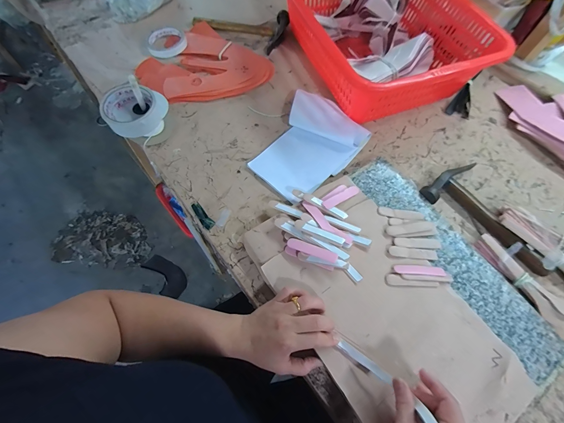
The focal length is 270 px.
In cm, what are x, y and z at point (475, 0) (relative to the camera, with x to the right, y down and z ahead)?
(41.6, -45.4, 59.0)

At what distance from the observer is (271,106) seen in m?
0.576

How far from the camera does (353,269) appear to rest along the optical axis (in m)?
0.408

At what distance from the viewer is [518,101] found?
0.583 m

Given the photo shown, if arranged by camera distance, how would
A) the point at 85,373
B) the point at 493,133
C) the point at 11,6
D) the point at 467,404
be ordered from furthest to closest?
1. the point at 11,6
2. the point at 493,133
3. the point at 467,404
4. the point at 85,373

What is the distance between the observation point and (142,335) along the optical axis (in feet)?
1.118

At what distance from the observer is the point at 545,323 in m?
0.390

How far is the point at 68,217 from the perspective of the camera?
1166 millimetres

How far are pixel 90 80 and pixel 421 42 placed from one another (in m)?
0.674

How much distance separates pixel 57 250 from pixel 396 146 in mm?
1299

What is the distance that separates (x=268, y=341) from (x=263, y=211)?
20.9 cm

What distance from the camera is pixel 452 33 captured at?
64.0 cm

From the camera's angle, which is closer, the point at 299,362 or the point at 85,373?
the point at 85,373

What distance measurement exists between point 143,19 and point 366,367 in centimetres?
86.6

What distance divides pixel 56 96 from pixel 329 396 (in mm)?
1803

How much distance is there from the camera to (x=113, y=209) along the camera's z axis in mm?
1213

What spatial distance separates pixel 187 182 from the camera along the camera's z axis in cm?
48.9

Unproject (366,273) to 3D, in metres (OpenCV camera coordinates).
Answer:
(0.127, 0.092, 0.408)

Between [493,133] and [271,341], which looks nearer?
[271,341]

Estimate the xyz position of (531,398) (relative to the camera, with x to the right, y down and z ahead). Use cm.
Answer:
(31.4, 23.5, 34.5)

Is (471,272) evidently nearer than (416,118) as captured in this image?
Yes

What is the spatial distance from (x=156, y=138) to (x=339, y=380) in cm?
50.5

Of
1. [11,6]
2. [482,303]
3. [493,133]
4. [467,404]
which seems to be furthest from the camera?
[11,6]
